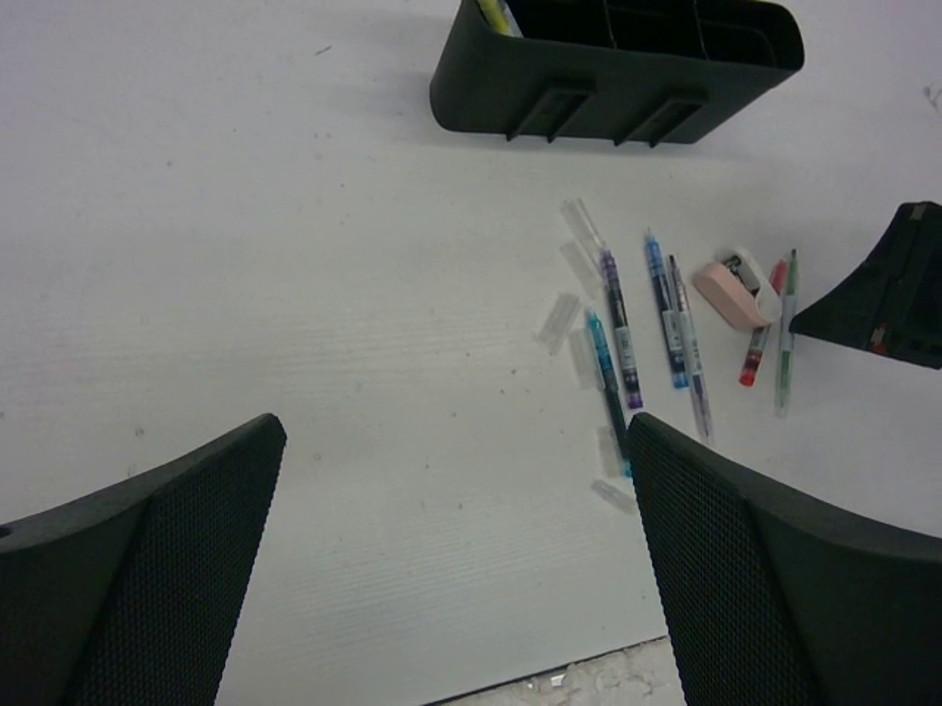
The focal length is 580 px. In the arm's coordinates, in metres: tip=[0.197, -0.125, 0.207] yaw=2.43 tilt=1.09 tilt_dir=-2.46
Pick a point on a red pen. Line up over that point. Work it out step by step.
Red pen: at (757, 344)
Where the gripper would land: (351, 472)
Offset right in the image: about 0.309 m
Offset up in the image: about 0.100 m
Image right, in the arm's axes = (cos(yaw), sin(yaw)) = (cos(2.43), sin(2.43)) = (-0.757, 0.653)
Image up, in the arm's axes = (-sin(yaw), cos(yaw)) = (-0.653, -0.757)
Move = offset right * image right + offset up * image up = 0.309 * (-0.757, 0.653) + 0.100 * (-0.653, -0.757) = (-0.299, 0.126) m
Target = tip + move = (0.197, -0.125) + (-0.299, 0.126) = (-0.102, 0.001) m
Distance to move = sqrt((-0.299)^2 + 0.126^2) = 0.324 m
Lined up before the move (within 0.02 m)? 0.324 >= 0.02, so no
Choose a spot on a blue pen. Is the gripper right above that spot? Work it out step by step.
Blue pen: at (655, 264)
Where the gripper would land: (351, 472)
Offset right in the image: about 0.216 m
Offset up in the image: about 0.154 m
Image right, in the arm's axes = (cos(yaw), sin(yaw)) = (cos(2.43), sin(2.43)) = (-0.757, 0.653)
Image up, in the arm's axes = (-sin(yaw), cos(yaw)) = (-0.653, -0.757)
Move = offset right * image right + offset up * image up = 0.216 * (-0.757, 0.653) + 0.154 * (-0.653, -0.757) = (-0.264, 0.024) m
Target = tip + move = (0.197, -0.125) + (-0.264, 0.024) = (-0.067, -0.101) m
Distance to move = sqrt((-0.264)^2 + 0.024^2) = 0.265 m
Lined up (within 0.02 m)? 0.265 >= 0.02, so no
